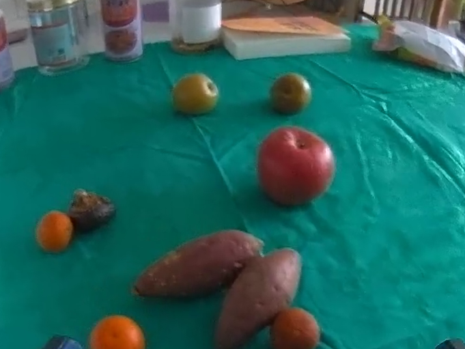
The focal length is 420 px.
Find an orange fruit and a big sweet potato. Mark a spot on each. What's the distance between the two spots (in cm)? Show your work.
Orange fruit: at (117, 343), depth ≈ 24.2 cm
Big sweet potato: at (265, 287), depth ≈ 26.6 cm
Offset in the image plane ≈ 9.7 cm
Depth offset = 26.6 − 24.2 = 2.4 cm
Total distance = √(offset in the image plane² + depth offset²) = √(9.7² + 2.4²) = 10.0 cm
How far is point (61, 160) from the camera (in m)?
0.41
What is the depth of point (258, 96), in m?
0.52
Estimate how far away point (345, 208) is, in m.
0.37
